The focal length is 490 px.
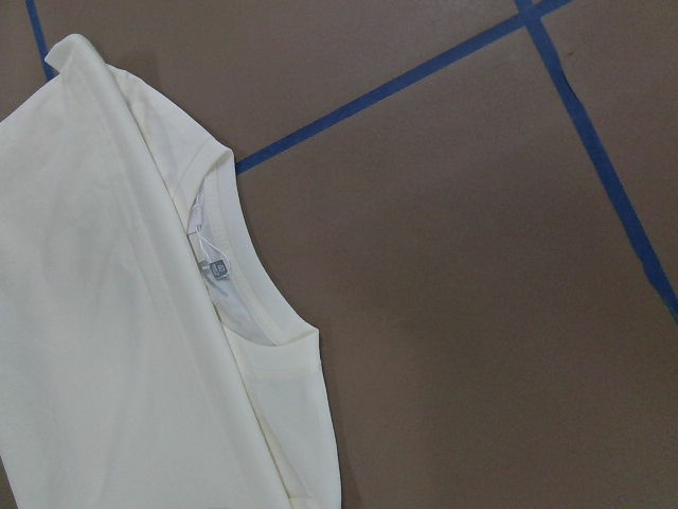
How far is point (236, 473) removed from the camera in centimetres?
37.1

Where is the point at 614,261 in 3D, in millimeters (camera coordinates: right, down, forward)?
(172, 5, 307)

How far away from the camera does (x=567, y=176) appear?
12.56 inches

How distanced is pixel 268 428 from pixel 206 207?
0.18 metres

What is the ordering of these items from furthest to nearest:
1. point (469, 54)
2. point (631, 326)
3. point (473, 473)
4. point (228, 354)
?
point (228, 354)
point (469, 54)
point (473, 473)
point (631, 326)

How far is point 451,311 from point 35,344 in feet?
1.21

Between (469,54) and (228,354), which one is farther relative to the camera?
(228,354)

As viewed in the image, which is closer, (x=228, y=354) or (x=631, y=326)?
(x=631, y=326)

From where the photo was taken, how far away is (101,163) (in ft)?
1.44

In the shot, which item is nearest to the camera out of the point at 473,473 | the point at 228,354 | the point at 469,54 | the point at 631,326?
the point at 631,326

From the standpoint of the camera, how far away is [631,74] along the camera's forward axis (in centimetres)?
31.1

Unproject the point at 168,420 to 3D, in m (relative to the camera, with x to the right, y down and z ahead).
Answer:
(-0.138, 0.135, 0.394)

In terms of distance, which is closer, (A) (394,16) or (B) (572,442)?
(B) (572,442)

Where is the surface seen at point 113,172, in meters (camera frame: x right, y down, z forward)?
(-0.199, -0.071, 0.430)

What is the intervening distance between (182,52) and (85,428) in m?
0.34

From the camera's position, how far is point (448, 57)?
350 millimetres

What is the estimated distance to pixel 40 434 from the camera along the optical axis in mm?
433

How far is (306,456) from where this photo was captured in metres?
0.36

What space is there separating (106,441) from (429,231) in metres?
0.32

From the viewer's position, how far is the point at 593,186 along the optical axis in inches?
12.34

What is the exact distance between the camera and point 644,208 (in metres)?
0.30

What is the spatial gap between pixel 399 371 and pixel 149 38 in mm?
361

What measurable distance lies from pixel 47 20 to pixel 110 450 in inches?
16.24
